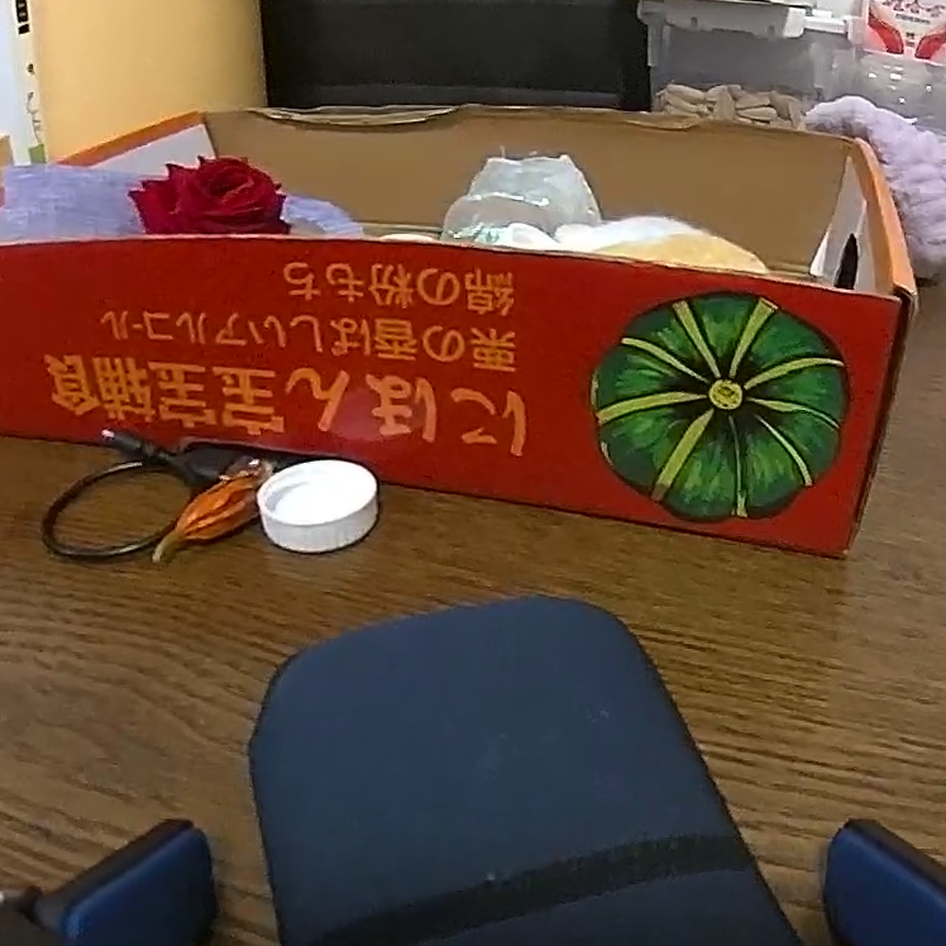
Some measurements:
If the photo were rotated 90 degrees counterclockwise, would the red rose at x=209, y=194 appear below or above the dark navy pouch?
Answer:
below
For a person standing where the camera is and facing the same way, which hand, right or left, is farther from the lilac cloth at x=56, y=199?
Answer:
right
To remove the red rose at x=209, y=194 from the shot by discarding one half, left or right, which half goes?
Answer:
left
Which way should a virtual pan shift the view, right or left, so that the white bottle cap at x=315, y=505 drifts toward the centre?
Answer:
left
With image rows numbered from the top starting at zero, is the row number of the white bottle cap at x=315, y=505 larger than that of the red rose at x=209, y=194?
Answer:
yes
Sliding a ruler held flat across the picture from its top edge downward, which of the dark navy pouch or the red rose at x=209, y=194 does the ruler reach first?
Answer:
the red rose
